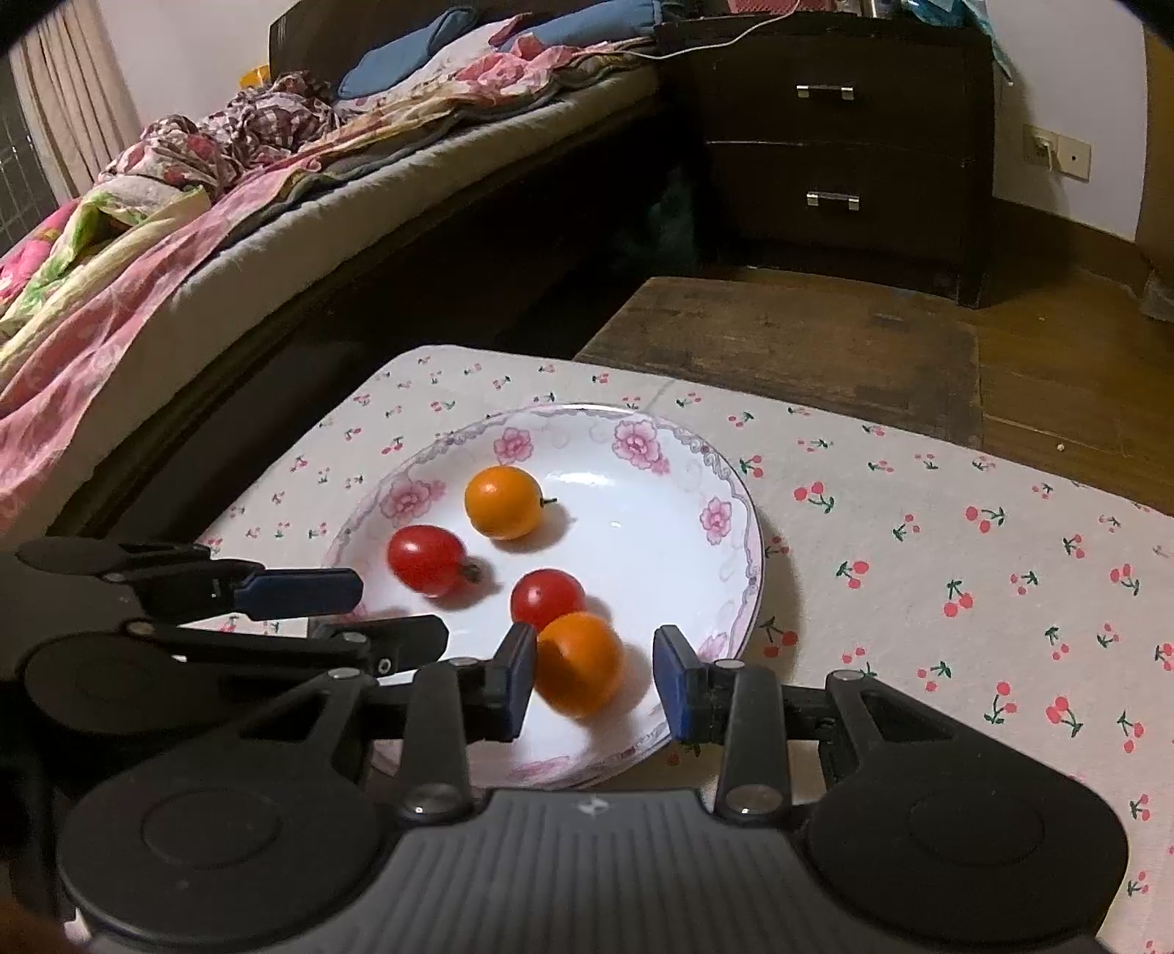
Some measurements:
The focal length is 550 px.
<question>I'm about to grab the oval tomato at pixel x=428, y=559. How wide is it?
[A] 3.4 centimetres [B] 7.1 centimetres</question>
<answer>A</answer>
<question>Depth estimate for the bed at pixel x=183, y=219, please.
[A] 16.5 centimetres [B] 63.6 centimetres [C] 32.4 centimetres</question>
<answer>C</answer>
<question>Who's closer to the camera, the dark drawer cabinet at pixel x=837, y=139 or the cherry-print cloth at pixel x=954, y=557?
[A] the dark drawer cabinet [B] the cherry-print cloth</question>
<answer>B</answer>
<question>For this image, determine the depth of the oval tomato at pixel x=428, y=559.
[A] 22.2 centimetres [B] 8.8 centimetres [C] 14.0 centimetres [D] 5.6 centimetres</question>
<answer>A</answer>
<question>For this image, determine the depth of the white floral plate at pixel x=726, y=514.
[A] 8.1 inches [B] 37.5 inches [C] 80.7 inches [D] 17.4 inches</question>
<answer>A</answer>
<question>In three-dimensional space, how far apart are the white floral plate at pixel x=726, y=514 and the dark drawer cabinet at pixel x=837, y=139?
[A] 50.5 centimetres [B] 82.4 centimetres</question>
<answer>B</answer>
